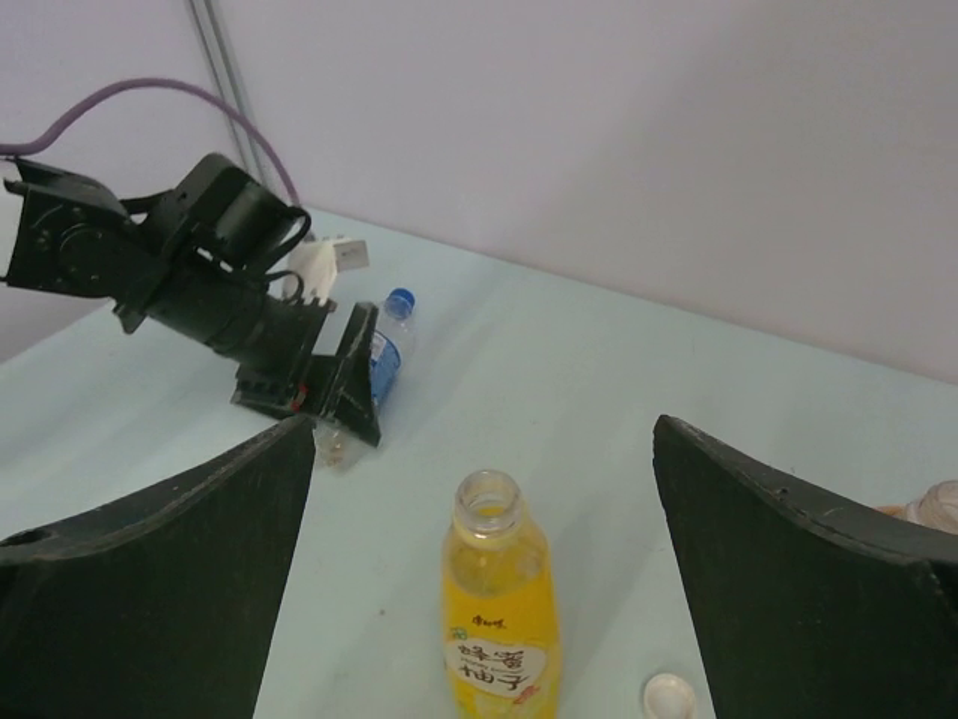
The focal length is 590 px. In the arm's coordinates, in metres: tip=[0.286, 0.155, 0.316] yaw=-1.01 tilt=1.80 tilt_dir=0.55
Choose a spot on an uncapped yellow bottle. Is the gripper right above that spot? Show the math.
Uncapped yellow bottle: at (497, 629)
Where the gripper would land: below the image
Gap right in the image ≈ -0.004 m
Gap up in the image ≈ 0.028 m
Image right, in the arm's axes = (cos(yaw), sin(yaw)) = (cos(-1.01), sin(-1.01)) = (0.532, -0.847)
Image up, in the arm's axes = (-sin(yaw), cos(yaw)) = (0.847, 0.532)
Move = gap right * image right + gap up * image up = -0.004 * (0.532, -0.847) + 0.028 * (0.847, 0.532) = (0.022, 0.018) m
New position = tip + move = (0.286, 0.155) + (0.022, 0.018) = (0.308, 0.173) m
Length of the move = sqrt(0.022^2 + 0.018^2) = 0.028 m
Lined up (within 0.02 m)? 0.028 >= 0.02, so no
